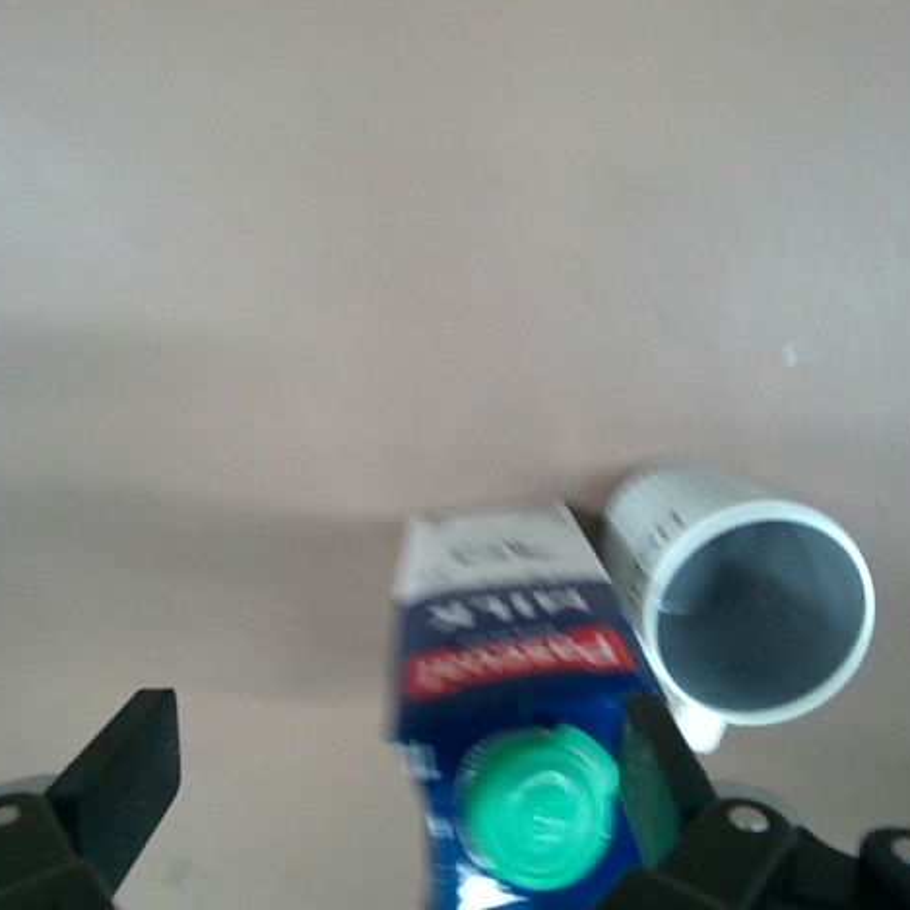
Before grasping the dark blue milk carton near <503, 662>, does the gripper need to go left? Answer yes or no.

no

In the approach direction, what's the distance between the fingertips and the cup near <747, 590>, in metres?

0.170 m

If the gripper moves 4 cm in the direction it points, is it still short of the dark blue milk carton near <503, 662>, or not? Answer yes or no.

yes

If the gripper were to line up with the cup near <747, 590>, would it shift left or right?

right

